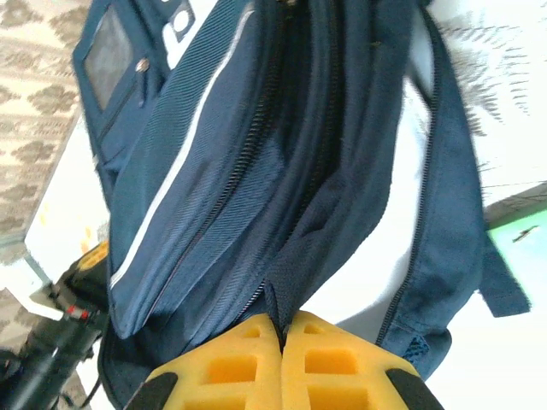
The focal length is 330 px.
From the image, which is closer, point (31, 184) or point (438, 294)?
point (438, 294)

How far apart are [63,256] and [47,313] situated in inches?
15.77

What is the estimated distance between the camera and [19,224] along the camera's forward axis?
79.3 centimetres

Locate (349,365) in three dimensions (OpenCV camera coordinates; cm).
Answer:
(1.5, 3.4, 7.0)

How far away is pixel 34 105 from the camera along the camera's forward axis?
51.9cm

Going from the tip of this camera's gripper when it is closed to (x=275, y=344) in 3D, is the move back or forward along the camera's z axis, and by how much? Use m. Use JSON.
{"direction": "back", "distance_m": 0.020}

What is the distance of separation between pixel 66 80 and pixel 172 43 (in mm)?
358

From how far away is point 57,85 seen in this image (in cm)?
50.9

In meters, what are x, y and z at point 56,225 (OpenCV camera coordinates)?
(-0.438, 0.041, 0.661)

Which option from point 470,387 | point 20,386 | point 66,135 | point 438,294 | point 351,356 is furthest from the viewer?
point 66,135

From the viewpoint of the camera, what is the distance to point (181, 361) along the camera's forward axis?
6.7 centimetres

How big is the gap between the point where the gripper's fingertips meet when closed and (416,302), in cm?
13.9

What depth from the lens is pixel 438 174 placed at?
18.4 cm

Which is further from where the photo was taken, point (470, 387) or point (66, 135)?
point (66, 135)

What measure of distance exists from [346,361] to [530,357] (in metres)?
0.228

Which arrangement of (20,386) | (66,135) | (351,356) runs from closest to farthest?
(351,356) < (20,386) < (66,135)

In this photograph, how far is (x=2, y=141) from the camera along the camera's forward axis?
550 millimetres

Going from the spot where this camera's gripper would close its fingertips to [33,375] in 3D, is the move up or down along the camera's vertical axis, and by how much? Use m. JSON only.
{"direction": "down", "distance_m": 0.128}

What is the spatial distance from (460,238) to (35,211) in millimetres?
856

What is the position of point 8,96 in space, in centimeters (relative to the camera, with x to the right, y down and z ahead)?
(-39.1, -15.8, 48.3)

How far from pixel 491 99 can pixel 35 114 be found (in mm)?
624

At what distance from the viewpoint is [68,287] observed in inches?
13.37

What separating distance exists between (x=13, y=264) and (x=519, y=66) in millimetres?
420

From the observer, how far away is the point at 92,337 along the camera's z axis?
0.344 metres

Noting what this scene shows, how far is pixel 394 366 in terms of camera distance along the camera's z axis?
63mm

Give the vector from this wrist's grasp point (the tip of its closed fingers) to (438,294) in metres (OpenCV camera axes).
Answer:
(0.097, 0.018, 0.106)

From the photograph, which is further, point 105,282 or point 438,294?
point 105,282
